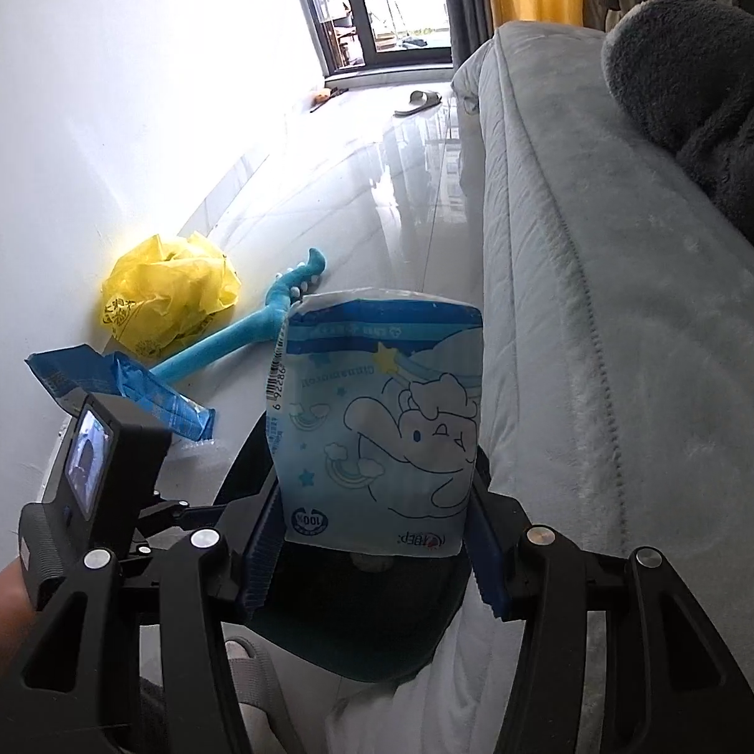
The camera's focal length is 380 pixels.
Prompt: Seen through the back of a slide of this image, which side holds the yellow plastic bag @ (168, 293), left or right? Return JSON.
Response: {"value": "right"}

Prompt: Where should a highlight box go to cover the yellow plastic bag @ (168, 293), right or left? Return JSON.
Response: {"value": "left"}

